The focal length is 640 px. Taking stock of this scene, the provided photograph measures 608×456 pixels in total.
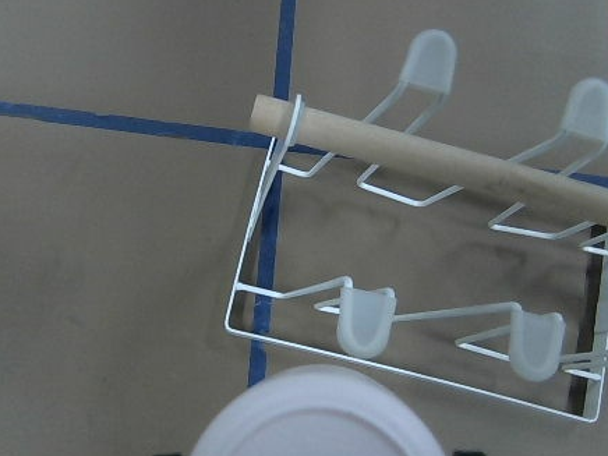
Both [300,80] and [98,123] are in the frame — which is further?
[300,80]

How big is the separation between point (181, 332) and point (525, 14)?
31.9 cm

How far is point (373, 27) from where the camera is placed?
44.1 cm

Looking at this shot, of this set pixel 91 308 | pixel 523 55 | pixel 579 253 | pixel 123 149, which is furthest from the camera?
pixel 523 55

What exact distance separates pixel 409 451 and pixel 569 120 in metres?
0.182

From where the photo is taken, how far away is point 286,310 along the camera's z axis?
38.6 cm

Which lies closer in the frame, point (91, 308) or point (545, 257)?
point (91, 308)

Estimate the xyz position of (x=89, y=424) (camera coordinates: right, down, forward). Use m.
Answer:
(-0.121, 0.111, 0.355)

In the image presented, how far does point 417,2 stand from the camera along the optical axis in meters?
0.450

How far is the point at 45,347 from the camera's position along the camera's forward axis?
14.22 inches

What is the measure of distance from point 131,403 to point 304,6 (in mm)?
278

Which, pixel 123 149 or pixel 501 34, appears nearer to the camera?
pixel 123 149

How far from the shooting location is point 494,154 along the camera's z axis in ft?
1.412

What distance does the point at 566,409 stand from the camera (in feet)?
1.302

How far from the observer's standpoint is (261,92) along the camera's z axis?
418 millimetres

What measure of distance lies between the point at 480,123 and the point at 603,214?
8.00 inches

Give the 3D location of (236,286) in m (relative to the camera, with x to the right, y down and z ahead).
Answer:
(-0.041, 0.035, 0.383)

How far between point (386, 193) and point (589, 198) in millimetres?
177

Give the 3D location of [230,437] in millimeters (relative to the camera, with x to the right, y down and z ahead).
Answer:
(-15, 43, 132)

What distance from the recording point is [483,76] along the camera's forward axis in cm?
44.3

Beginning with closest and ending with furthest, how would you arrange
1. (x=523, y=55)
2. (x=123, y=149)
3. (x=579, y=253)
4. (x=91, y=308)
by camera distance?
(x=91, y=308)
(x=123, y=149)
(x=579, y=253)
(x=523, y=55)

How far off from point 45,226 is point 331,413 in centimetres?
29.4

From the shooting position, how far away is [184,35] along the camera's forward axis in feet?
1.378
